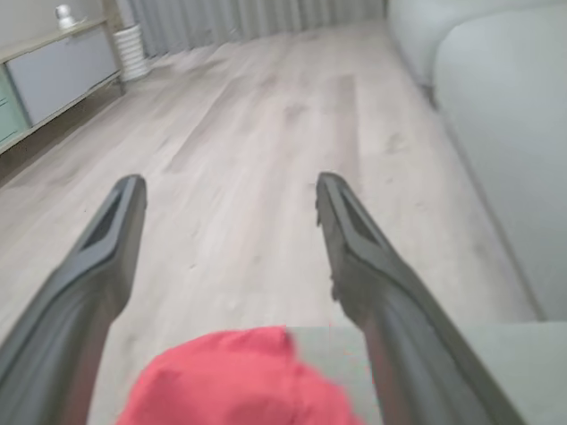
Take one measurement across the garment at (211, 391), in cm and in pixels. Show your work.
Physical size ≈ 13.9 cm
Endpoints: (131, 391), (342, 391)
Apparent size = 342 - 131 = 211 px
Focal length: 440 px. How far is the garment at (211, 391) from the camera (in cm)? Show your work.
Distance from the camera = focal length · physical size / apparent size = 440 · 13.9 / 211 = 29.0 cm
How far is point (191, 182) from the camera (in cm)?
153.4
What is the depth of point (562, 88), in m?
0.755
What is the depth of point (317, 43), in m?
2.995
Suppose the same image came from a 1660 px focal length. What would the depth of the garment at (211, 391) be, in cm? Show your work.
Distance from the camera = focal length · physical size / apparent size = 1660 · 13.9 / 211 = 109.4 cm
